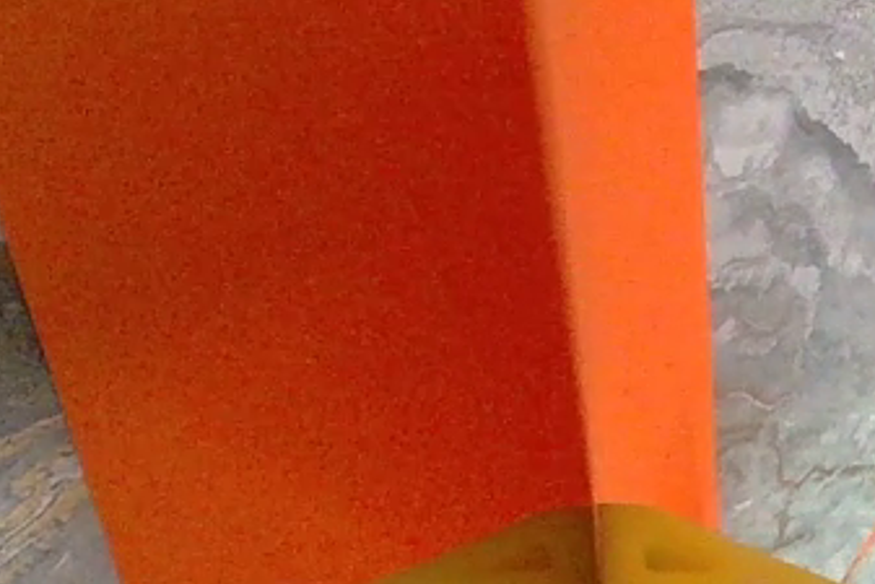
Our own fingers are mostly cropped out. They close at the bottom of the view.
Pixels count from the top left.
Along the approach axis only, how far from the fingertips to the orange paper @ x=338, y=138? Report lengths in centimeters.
2.1 centimeters.
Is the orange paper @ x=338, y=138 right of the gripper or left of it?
Left.
